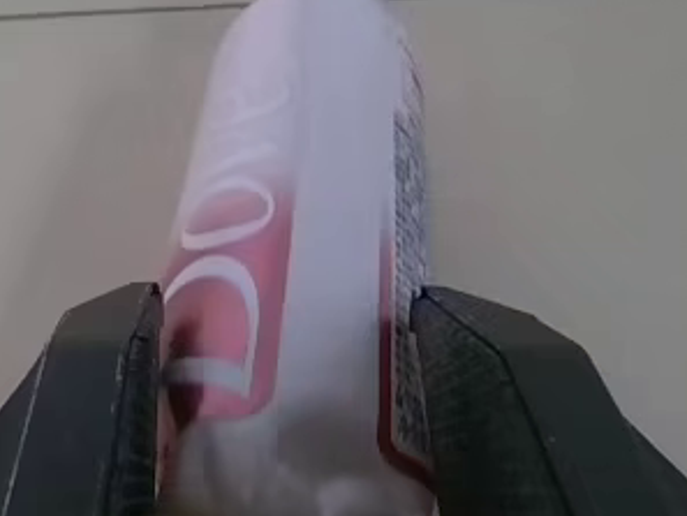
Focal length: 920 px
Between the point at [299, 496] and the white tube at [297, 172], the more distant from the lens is the white tube at [297, 172].
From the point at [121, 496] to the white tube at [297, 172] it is 6 centimeters.
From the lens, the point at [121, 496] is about 6 centimeters away.
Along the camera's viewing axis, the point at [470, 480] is 8 centimeters out.
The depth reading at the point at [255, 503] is 8 centimeters.
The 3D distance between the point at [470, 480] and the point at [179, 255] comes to 5 centimeters.
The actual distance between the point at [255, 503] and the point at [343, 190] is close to 4 centimeters.
